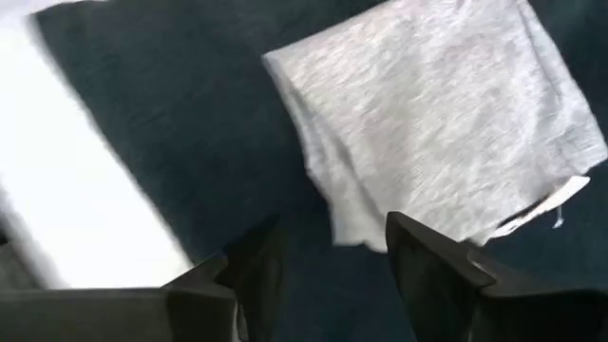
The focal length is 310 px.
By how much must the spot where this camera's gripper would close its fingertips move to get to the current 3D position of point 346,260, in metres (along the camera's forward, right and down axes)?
(0.035, 0.009, 0.022)

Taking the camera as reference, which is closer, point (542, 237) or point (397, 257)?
point (397, 257)

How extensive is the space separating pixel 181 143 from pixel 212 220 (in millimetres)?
37

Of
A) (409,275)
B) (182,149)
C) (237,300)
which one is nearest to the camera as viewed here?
(237,300)

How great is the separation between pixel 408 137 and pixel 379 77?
0.03 meters

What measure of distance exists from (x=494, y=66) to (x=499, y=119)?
1.03 inches

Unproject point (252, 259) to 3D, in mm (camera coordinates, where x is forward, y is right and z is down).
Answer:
(70, -12, 19)

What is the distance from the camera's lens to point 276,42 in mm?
139

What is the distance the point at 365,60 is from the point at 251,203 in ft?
0.27

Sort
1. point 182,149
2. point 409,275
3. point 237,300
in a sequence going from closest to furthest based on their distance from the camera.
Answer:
1. point 237,300
2. point 409,275
3. point 182,149

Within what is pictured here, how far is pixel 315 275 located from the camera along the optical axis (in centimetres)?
14.3

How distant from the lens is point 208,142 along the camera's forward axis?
13.6 cm

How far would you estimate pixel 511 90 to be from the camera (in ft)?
0.48

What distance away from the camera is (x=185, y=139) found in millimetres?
135

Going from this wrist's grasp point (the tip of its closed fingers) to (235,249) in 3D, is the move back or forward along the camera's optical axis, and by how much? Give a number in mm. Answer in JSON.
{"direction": "back", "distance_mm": 34}

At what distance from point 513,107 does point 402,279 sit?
111 millimetres

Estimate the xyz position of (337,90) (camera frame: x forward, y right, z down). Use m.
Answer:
(0.136, 0.014, -0.037)

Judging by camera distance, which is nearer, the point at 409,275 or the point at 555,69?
the point at 409,275

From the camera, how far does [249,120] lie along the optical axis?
0.455 ft

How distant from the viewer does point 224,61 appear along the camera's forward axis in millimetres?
137

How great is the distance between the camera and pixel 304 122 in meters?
0.14

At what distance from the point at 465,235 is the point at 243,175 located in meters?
0.11

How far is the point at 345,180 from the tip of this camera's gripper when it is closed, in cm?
3.6

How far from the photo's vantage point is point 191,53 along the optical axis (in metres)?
0.14

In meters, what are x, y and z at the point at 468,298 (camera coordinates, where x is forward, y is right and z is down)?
(0.060, 0.032, 0.025)

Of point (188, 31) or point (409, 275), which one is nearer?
point (409, 275)

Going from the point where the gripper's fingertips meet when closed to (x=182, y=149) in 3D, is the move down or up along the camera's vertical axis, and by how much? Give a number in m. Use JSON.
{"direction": "up", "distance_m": 0.030}
